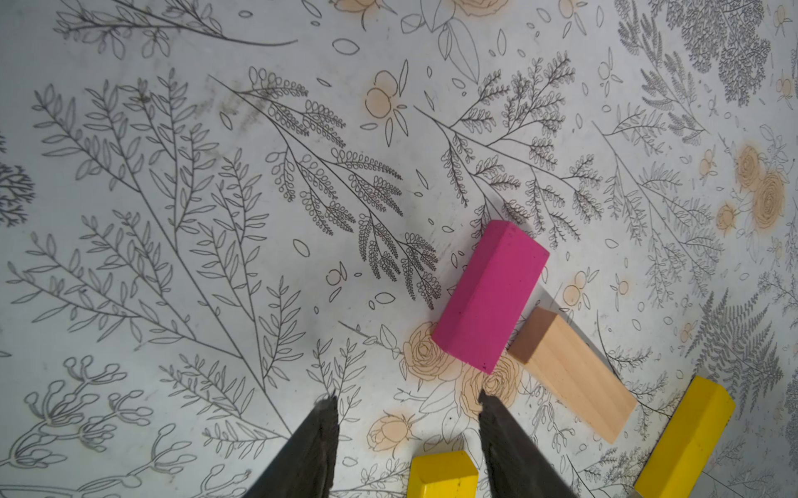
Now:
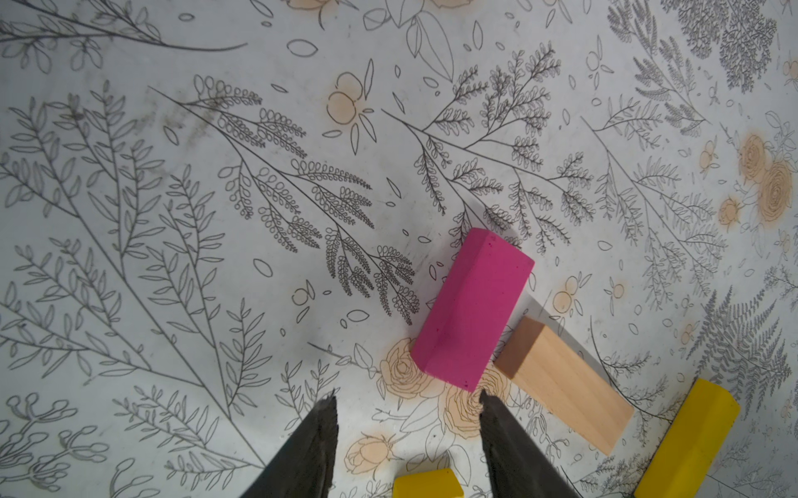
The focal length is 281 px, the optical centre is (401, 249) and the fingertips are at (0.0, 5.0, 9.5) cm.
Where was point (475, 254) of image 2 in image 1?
[494, 245]
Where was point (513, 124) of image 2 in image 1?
[530, 125]
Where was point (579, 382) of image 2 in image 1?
[587, 372]
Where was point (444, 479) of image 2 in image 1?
[458, 462]
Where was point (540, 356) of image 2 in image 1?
[553, 343]
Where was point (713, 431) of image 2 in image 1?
[710, 427]
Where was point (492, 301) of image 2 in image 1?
[509, 290]
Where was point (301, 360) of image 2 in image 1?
[332, 338]
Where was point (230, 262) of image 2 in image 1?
[272, 241]
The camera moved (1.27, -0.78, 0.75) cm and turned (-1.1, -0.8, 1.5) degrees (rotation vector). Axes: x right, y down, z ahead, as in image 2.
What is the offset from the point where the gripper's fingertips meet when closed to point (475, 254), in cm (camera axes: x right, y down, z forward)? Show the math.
Match in image 1: (494, 245)
Lens distortion: small
With the camera's turn undone = (494, 245) rotated by (1.1, 0.8, -1.5) degrees = (498, 237)
Disparity in x = 498 - 475 = 23 px
Pixels from centre = 498 - 401 = 97 px
Depth = (focal length * move right - pixels from centre * move ahead) / disparity = (281 * 1.27 - 97 * 0.75) / 23 = (356.87 - 72.75) / 23 = 284.12 / 23 = 12.4 cm
Right of the camera = (x - centre x) * depth / focal length = (475 - 401) * 12.4 / 281 = 3.3 cm
Down from the camera = (y - centre y) * depth / focal length = (254 - 249) * 12.4 / 281 = 0.2 cm
Offset = (right, down, depth) - fingertips = (3.3, 0.2, 12.4) - (0.0, 5.0, 9.5) = (3.3, -4.8, 2.9) cm
Between the fingers? no
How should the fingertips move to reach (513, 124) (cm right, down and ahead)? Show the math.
Match in image 1: (530, 125)
Lens distortion: small
With the camera's turn undone = (530, 125) rotated by (1.1, 0.8, -1.5) degrees = (533, 114)
Disparity in x = 533 - 513 = 20 px
Pixels from centre = 533 - 401 = 132 px
Depth = (focal length * move right - pixels from centre * move ahead) / disparity = (281 * 1.27 - 132 * 0.75) / 20 = (356.87 - 99) / 20 = 257.87 / 20 = 12.9 cm
Right of the camera ~ 5.1 cm
Down from the camera ~ -5.4 cm
Offset = (right, down, depth) - fingertips = (5.1, -5.4, 12.9) - (0.0, 5.0, 9.5) = (5.1, -10.4, 3.4) cm
Between the fingers? no
